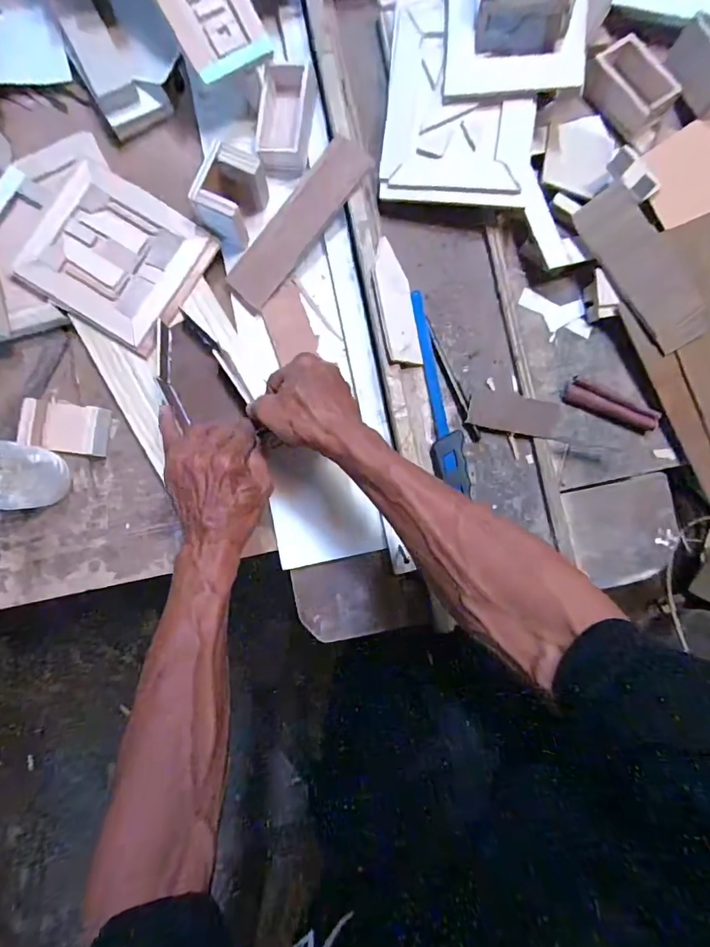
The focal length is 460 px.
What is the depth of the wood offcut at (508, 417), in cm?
48.5
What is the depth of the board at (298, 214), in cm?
49.0
